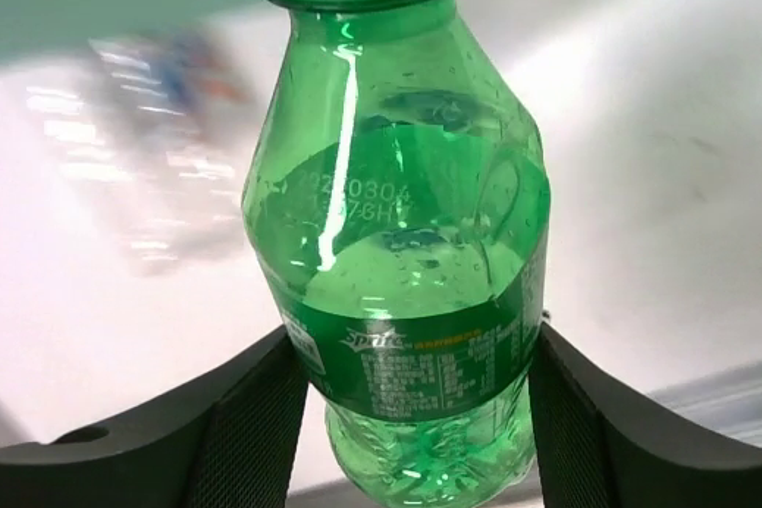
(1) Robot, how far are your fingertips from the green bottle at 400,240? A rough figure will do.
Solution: 7 centimeters
